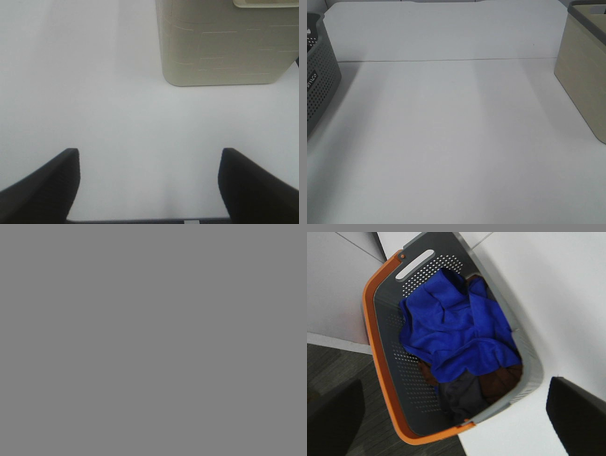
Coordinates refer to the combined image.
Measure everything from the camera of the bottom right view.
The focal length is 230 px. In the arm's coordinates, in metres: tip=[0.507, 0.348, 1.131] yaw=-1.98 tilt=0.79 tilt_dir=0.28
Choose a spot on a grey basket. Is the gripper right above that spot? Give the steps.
Grey basket: at (377, 348)
Going straight down, the gripper lands at: (560, 389)
Gap right in the picture ≈ -0.310 m
Gap up in the picture ≈ 0.074 m
Picture right, in the arm's axes = (cos(yaw), sin(yaw)) = (cos(-1.98), sin(-1.98)) = (-0.398, -0.917)
Picture up, in the arm's axes = (-sin(yaw), cos(yaw)) = (0.917, -0.398)
Move = gap right × picture right + gap up × picture up = -0.310 × (-0.398, -0.917) + 0.074 × (0.917, -0.398) = (0.191, 0.255) m
New position = tip + move = (0.507, 0.348) + (0.191, 0.255) = (0.698, 0.603) m
Length of the move = √(0.191² + 0.255²) = 0.319 m
Lined up (within 0.02 m)? 0.319 ≥ 0.02, so no
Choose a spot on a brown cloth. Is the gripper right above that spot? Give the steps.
Brown cloth: at (501, 382)
Going straight down, the gripper lands at: (560, 389)
Gap right in the picture ≈ -0.101 m
Gap up in the picture ≈ 0.012 m
Picture right, in the arm's axes = (cos(yaw), sin(yaw)) = (cos(-1.98), sin(-1.98)) = (-0.398, -0.917)
Picture up, in the arm's axes = (-sin(yaw), cos(yaw)) = (0.917, -0.398)
Move = gap right × picture right + gap up × picture up = -0.101 × (-0.398, -0.917) + 0.012 × (0.917, -0.398) = (0.051, 0.088) m
New position = tip + move = (0.507, 0.348) + (0.051, 0.088) = (0.558, 0.436) m
Length of the move = √(0.051² + 0.088²) = 0.102 m
Lined up (within 0.02 m)? 0.102 ≥ 0.02, so no
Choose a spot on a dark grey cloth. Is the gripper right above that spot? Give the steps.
Dark grey cloth: at (464, 395)
Going straight down, the gripper lands at: (560, 389)
Gap right in the picture ≈ -0.176 m
Gap up in the picture ≈ -0.016 m
Picture right, in the arm's axes = (cos(yaw), sin(yaw)) = (cos(-1.98), sin(-1.98)) = (-0.398, -0.917)
Picture up, in the arm's axes = (-sin(yaw), cos(yaw)) = (0.917, -0.398)
Move = gap right × picture right + gap up × picture up = -0.176 × (-0.398, -0.917) + (-0.016) × (0.917, -0.398) = (0.055, 0.168) m
New position = tip + move = (0.507, 0.348) + (0.055, 0.168) = (0.562, 0.516) m
Length of the move = √(0.055² + 0.168²) = 0.177 m
Lined up (within 0.02 m)? 0.177 ≥ 0.02, so no
